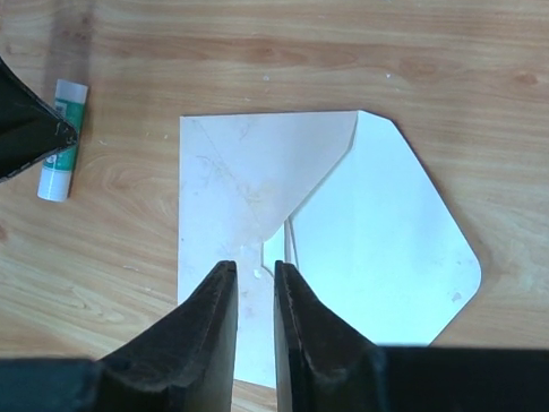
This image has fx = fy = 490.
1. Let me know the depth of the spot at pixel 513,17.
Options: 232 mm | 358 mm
232 mm
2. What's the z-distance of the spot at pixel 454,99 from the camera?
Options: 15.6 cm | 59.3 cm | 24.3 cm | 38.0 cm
24.3 cm
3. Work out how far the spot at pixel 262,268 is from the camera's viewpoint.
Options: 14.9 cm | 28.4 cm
28.4 cm
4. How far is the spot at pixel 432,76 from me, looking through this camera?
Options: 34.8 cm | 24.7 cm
24.7 cm
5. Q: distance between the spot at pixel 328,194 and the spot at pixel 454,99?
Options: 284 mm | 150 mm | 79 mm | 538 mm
79 mm
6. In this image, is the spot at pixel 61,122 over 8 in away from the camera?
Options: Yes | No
Yes
